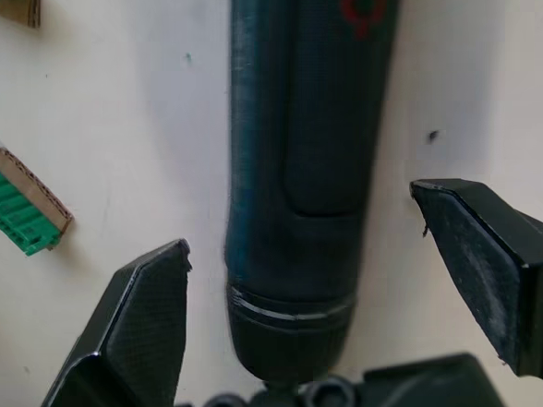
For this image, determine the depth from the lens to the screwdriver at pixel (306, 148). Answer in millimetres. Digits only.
83
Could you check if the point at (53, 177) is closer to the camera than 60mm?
No.
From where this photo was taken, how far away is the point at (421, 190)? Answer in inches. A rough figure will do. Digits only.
4
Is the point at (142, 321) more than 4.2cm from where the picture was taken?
Yes.
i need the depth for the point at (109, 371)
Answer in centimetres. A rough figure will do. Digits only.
6
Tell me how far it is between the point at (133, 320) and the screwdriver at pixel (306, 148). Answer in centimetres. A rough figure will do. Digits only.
5
